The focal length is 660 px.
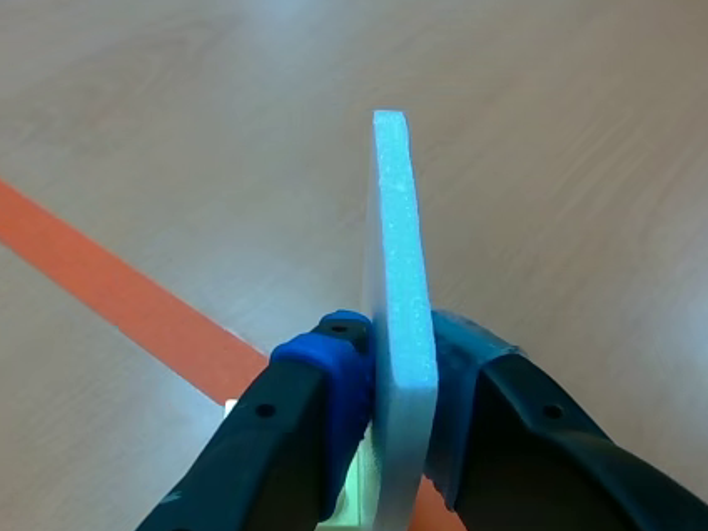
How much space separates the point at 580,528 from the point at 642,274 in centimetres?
14.8

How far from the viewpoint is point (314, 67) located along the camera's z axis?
28.5 centimetres

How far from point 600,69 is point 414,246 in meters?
0.21

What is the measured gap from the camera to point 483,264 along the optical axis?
0.687 feet

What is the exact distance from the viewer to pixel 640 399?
0.578ft

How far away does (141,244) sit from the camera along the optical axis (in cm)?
21.6

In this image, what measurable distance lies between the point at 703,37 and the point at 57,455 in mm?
307

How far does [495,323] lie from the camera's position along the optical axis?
194mm

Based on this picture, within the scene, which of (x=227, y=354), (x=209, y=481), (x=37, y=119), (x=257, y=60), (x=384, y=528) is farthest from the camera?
(x=257, y=60)

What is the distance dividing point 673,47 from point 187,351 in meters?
0.25

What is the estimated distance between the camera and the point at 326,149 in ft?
0.81

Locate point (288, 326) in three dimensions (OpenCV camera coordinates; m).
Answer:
(-0.020, 0.018, 0.193)

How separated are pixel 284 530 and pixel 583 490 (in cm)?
3.8

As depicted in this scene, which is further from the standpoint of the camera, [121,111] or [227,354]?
[121,111]

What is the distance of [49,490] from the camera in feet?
0.52

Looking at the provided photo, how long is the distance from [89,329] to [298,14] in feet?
0.63

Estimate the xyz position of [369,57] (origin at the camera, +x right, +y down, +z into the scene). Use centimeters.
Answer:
(0.7, -8.9, 28.9)

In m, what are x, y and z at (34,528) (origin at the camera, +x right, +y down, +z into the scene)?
(-0.077, 0.064, 0.152)

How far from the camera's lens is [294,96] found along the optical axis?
27.1cm

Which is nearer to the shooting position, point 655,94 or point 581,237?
point 581,237

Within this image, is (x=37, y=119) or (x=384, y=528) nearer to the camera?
(x=384, y=528)

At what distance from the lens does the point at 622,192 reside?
0.759ft

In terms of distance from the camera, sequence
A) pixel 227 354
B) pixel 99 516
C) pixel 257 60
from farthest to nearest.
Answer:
pixel 257 60
pixel 227 354
pixel 99 516
